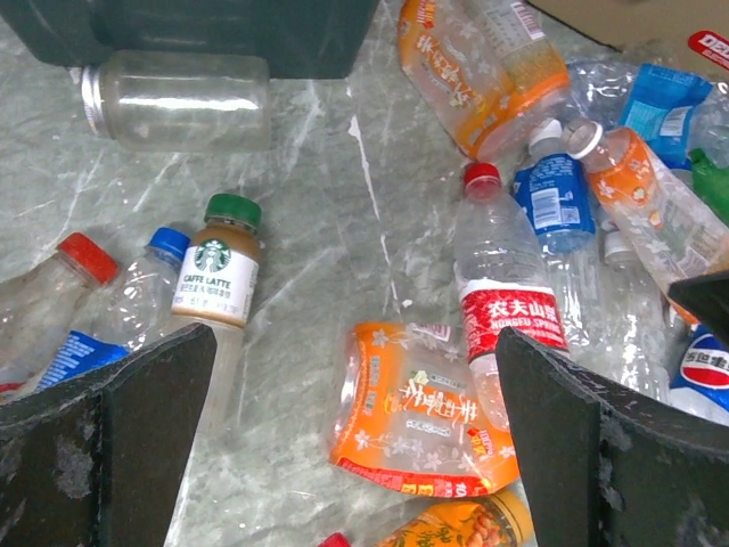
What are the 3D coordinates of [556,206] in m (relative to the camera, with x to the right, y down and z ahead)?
(0.156, -0.054, 0.396)

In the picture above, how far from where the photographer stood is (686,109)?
1.340 feet

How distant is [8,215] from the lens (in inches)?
14.48

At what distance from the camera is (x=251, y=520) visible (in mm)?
352

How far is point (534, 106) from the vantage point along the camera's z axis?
364 millimetres

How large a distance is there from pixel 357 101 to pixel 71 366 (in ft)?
1.025

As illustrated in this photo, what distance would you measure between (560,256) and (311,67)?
10.96 inches

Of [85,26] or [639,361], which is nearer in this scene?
[85,26]

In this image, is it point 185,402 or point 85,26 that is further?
point 85,26

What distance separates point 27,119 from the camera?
38.7 cm

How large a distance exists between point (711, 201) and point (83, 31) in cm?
56.6

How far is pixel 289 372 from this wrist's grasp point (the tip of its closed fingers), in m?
0.245

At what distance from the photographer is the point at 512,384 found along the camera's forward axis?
13.1 centimetres

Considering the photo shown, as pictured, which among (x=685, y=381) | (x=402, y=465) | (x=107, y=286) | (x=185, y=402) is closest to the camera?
(x=185, y=402)

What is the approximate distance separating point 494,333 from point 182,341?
0.244 m

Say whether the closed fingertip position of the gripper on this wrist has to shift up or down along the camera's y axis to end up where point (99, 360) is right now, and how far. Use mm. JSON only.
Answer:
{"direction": "down", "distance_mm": 38}

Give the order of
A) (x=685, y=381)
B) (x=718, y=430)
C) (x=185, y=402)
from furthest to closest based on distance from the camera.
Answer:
(x=685, y=381)
(x=185, y=402)
(x=718, y=430)

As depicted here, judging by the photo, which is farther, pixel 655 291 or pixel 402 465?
pixel 655 291

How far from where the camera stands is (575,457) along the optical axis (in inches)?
3.53

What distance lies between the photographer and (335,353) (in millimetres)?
391

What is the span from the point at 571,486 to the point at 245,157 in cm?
37.9

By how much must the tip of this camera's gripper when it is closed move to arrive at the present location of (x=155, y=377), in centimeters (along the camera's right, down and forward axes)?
(-4.3, 0.5, -3.9)

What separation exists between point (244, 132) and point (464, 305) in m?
0.205

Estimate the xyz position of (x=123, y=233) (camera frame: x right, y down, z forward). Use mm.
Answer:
(-186, -31, 381)

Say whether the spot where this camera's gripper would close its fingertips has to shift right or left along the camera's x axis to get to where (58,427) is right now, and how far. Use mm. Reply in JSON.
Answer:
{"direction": "left", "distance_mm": 45}

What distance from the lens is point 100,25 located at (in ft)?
1.129

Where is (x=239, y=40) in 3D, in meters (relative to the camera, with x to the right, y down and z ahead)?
(-0.095, -0.177, 0.374)
